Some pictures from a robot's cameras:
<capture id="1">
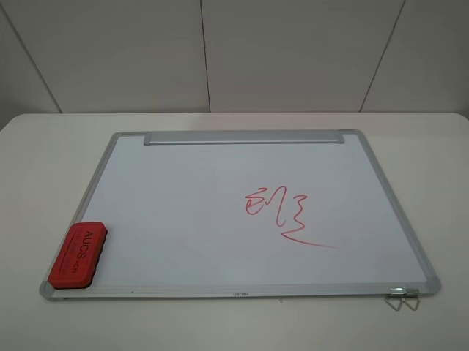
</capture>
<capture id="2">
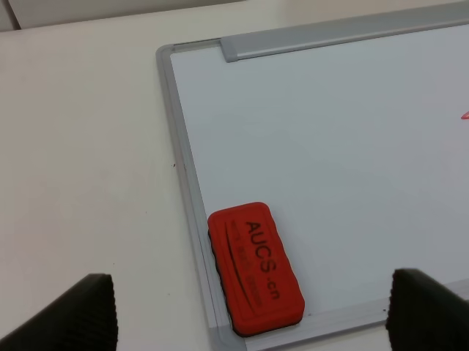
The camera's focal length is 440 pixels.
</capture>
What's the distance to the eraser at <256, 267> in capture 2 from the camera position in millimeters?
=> around 358 mm
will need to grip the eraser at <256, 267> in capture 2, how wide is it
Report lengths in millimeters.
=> around 57 mm
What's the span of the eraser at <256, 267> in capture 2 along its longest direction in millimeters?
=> around 110 mm
